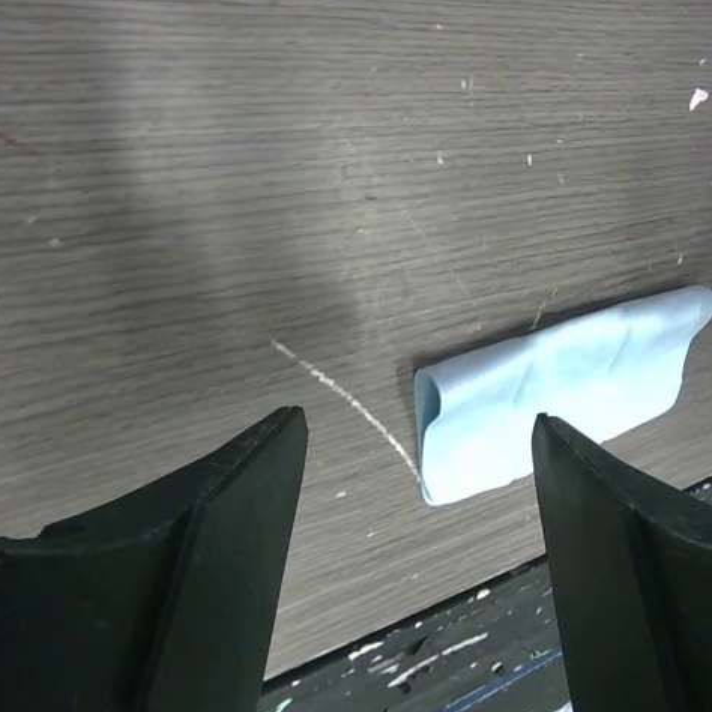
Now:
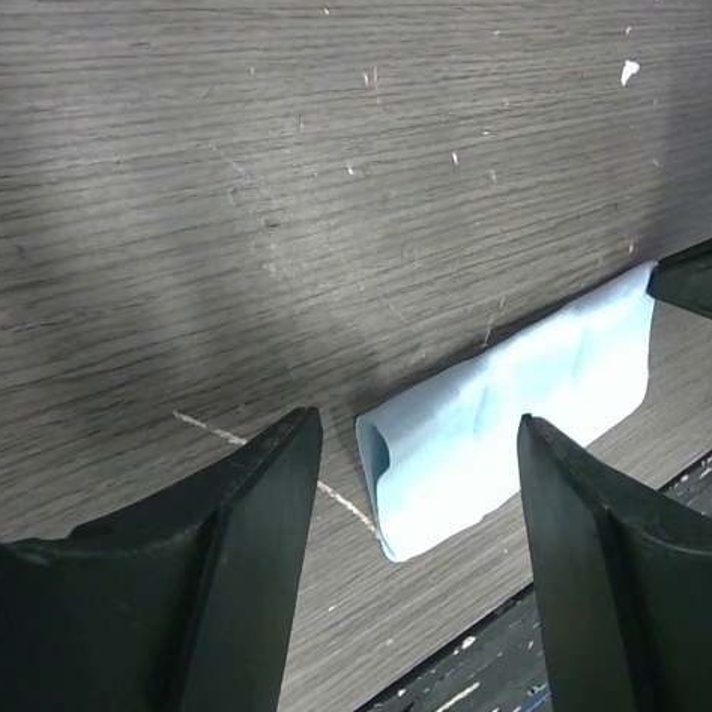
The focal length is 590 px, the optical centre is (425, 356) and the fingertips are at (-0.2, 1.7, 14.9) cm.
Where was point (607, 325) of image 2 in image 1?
[650, 329]
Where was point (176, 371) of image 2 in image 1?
[279, 307]
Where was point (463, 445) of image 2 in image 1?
[503, 411]
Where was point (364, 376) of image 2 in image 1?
[427, 336]
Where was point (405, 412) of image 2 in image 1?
[457, 373]
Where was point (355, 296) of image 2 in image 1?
[428, 267]
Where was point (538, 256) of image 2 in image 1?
[592, 255]
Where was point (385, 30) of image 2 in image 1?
[484, 46]
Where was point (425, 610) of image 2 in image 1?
[450, 555]
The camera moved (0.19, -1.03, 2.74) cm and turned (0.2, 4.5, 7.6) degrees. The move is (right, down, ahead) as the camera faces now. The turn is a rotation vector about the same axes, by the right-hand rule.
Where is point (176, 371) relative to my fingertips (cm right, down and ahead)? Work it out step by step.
Same point in image 1: (279, 307)
Lens distortion: small
Without the rotation = (279, 307) rotated by (-0.2, -4.5, -7.6) degrees = (224, 331)
Shift in x = 224 − 176 = 48 px
Pixels from centre = 224 − 425 = -201 px
Depth = (focal length × move right − pixels from centre × move ahead) ÷ shift = (590 × 0.19 − (-201) × 2.74) ÷ 48 = (112.1 − (-550.74)) ÷ 48 = 662.84 ÷ 48 = 13.8 cm
Right of the camera = (x − centre x) × depth ÷ focal length = (176 − 425) × 13.8 ÷ 590 = -5.8 cm
Down from the camera = (y − centre y) × depth ÷ focal length = (371 − 356) × 13.8 ÷ 590 = 0.4 cm
Offset = (right, down, depth) − fingertips = (-5.8, 0.4, 13.8) − (-0.2, 1.7, 14.9) = (-5.6, -1.3, -1.1) cm
Would the fingertips close on that exact spot? no
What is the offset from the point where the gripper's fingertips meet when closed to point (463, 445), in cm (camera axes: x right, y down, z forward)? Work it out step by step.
Same point in image 1: (503, 411)
Lens distortion: small
Without the rotation = (503, 411) rotated by (-0.2, -4.5, -7.6) degrees = (463, 405)
Shift in y = 405 − 445 = -40 px
Pixels from centre = 405 − 356 = 49 px
Depth = (focal length × move down − pixels from centre × move ahead) ÷ shift = (590 × (-1.03) − 49 × 2.74) ÷ (-40) = (-607.7 − 134.26) ÷ (-40) = -741.96 ÷ (-40) = 18.5 cm
Right of the camera = (x − centre x) × depth ÷ focal length = (463 − 425) × 18.5 ÷ 590 = 1.2 cm
Down from the camera = (y − centre y) × depth ÷ focal length = (445 − 356) × 18.5 ÷ 590 = 2.8 cm
Offset = (right, down, depth) − fingertips = (1.2, 2.8, 18.5) − (-0.2, 1.7, 14.9) = (1.4, 1.1, 3.6) cm
Would the fingertips close on that exact spot? no
